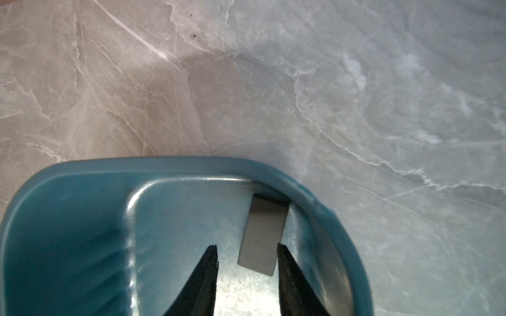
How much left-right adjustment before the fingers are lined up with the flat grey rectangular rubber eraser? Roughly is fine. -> Just about 1 centimeter to the right.
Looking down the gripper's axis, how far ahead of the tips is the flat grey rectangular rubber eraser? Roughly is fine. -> 2 centimeters from the fingertips.
